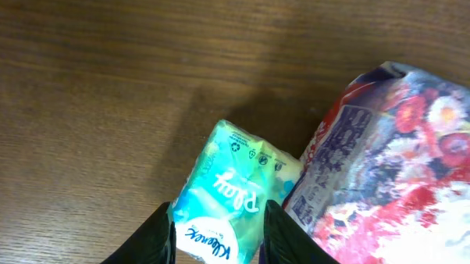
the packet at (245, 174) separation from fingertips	0.037 metres
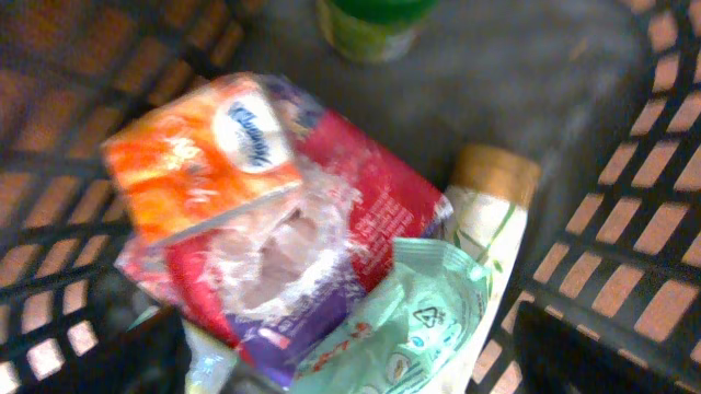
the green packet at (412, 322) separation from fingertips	0.062 metres
